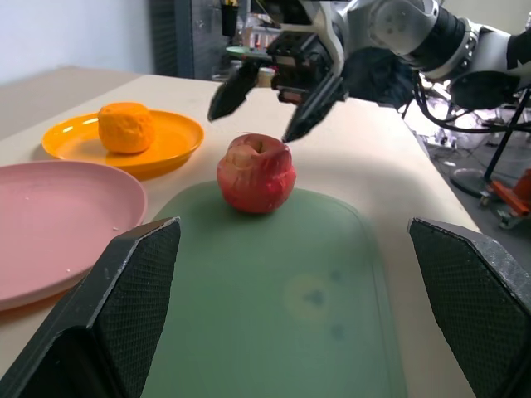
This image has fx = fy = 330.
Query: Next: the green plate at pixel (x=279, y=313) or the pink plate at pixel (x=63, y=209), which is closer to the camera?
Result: the green plate
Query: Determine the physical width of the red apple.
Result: 7.0cm
